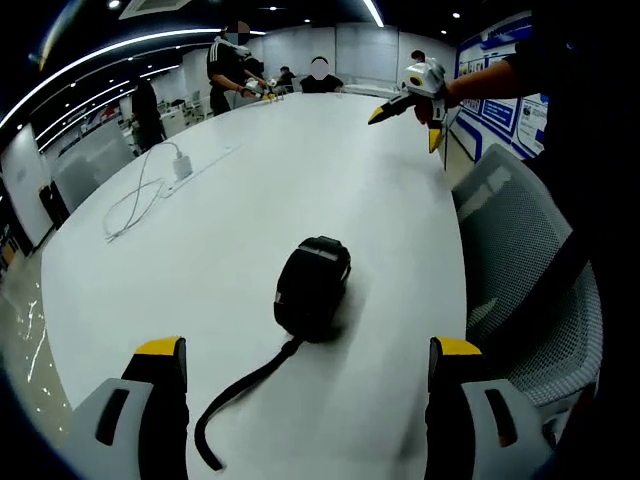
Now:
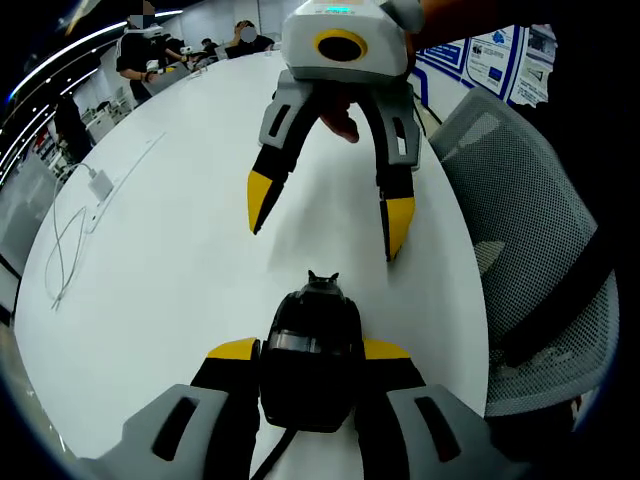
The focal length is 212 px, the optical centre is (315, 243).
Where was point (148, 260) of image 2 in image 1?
[221, 223]
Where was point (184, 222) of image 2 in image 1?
[257, 206]
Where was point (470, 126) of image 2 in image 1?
[488, 177]
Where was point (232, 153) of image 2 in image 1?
[301, 171]
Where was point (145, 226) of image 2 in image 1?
[223, 202]
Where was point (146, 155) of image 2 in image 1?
[228, 155]
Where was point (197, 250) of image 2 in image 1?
[263, 225]
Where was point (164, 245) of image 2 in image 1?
[237, 217]
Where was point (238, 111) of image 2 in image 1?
[310, 142]
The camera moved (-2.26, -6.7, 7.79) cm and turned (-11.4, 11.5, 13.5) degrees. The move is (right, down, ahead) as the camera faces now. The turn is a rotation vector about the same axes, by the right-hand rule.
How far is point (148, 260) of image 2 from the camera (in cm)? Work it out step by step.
Match in image 1: (221, 223)
Lens distortion: too large to triangulate
Depth by eye ≈ 19.1 cm
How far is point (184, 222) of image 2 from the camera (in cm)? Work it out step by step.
Match in image 1: (257, 206)
Lens distortion: too large to triangulate
Depth by eye ≈ 21.9 cm
